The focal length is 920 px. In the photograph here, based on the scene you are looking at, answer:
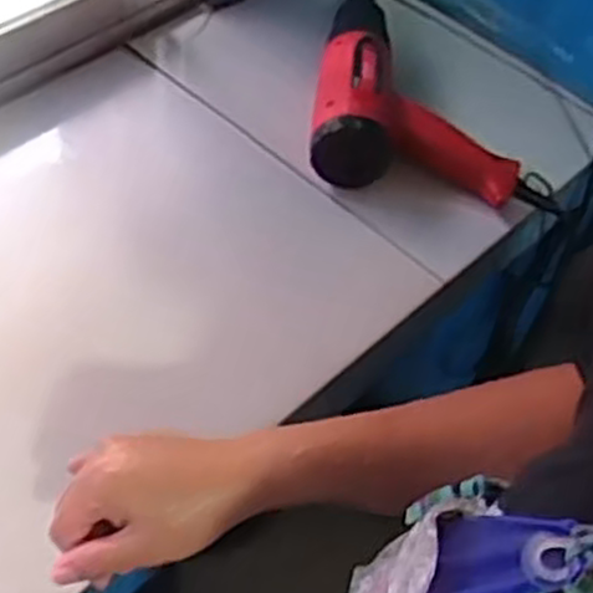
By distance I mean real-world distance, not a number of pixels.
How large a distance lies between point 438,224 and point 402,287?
0.082 metres

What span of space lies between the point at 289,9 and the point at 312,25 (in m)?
0.037

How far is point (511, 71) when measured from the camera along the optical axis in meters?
0.993

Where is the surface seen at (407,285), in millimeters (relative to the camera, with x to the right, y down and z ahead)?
(94, -9, 802)

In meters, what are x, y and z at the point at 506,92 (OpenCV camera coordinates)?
(0.217, -0.212, 0.988)

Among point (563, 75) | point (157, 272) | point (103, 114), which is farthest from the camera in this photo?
point (563, 75)

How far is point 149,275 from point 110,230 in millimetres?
56

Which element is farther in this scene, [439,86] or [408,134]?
[439,86]

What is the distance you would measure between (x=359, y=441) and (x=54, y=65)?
1.815 feet

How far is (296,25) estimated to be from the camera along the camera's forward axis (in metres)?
0.980

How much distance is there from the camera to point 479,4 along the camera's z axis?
101.8cm

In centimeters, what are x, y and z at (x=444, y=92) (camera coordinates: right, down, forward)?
(15.4, -21.4, 99.2)

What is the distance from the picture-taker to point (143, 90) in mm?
898

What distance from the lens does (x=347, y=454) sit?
1.626 ft

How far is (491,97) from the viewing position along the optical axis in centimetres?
98.8

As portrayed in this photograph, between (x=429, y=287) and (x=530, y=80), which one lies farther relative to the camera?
(x=530, y=80)

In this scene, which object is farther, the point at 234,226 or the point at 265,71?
the point at 265,71

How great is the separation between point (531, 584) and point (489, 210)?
1.959ft

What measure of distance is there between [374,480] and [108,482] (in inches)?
5.56

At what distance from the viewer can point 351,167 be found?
0.824m

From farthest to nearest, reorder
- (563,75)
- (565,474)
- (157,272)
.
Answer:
(563,75) → (157,272) → (565,474)

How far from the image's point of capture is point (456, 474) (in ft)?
1.632

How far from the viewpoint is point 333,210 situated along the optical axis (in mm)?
840
